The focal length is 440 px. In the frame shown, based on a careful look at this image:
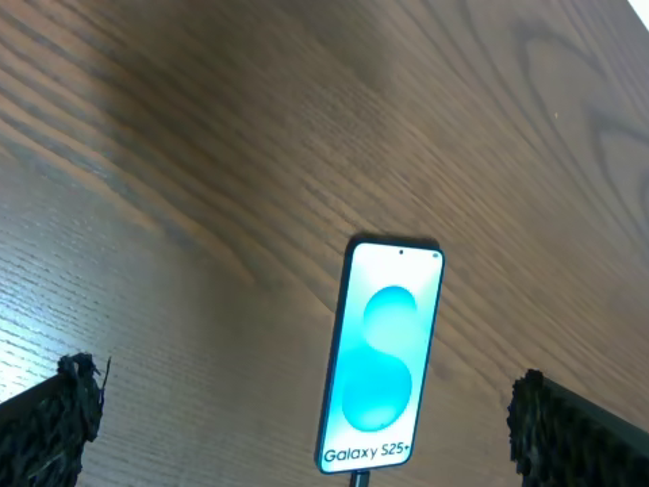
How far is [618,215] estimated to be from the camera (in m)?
0.413

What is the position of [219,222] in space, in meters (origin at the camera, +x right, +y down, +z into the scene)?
(-0.059, -0.012, 0.244)

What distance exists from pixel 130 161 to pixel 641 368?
519 mm

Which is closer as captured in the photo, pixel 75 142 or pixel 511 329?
pixel 75 142

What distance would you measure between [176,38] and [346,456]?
27.4cm

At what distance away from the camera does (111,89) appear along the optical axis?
0.691 ft

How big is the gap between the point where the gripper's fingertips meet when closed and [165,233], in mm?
162

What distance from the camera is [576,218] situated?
38.5cm

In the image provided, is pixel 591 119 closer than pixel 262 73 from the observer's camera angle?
No

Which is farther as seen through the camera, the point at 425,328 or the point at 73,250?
the point at 425,328

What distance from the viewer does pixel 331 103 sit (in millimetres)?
266

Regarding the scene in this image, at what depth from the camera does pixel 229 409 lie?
0.853 feet

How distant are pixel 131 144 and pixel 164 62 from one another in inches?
1.77

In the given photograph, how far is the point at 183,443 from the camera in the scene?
0.819 ft

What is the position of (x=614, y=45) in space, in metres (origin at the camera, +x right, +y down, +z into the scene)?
(0.245, -0.168, 0.380)

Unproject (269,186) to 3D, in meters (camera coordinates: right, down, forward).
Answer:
(-0.032, -0.033, 0.254)

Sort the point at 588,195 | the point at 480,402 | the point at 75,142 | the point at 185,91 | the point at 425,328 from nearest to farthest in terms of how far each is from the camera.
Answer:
the point at 75,142
the point at 185,91
the point at 425,328
the point at 480,402
the point at 588,195

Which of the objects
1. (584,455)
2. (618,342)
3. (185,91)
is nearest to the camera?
(584,455)

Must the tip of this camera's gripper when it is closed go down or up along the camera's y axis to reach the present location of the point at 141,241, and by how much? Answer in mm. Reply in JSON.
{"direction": "up", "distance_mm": 35}

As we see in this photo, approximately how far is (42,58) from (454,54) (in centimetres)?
24.9

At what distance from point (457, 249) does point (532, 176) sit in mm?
91

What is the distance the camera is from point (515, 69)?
13.06 inches

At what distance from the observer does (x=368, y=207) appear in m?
0.287

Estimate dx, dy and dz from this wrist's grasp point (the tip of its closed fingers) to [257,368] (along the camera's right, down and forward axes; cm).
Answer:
(-3.6, 4.2, 17.0)

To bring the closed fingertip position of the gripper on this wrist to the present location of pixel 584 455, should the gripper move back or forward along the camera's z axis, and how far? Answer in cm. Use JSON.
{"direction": "back", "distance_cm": 2.0}

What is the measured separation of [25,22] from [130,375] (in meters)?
0.179

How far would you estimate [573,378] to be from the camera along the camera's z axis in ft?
1.352
